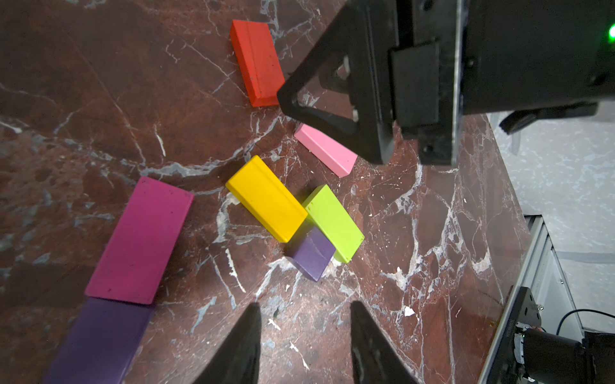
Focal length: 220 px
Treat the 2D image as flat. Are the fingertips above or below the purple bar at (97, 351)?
above
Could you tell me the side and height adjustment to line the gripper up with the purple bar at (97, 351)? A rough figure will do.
10 centimeters left and 2 centimeters down
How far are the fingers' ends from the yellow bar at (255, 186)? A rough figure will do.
9 centimeters
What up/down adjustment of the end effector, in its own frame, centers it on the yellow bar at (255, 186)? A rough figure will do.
2 centimeters up
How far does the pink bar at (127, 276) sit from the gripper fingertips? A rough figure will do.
9 centimeters
